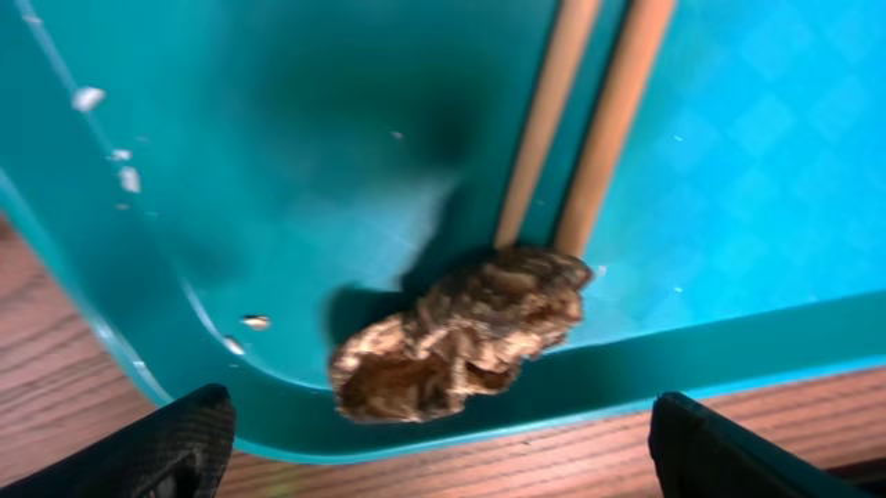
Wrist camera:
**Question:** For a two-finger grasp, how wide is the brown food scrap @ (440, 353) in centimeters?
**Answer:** About 3.0 centimetres.

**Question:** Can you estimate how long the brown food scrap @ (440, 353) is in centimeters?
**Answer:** About 7.0 centimetres.

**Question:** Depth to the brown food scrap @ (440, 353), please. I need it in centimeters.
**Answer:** About 10.7 centimetres.

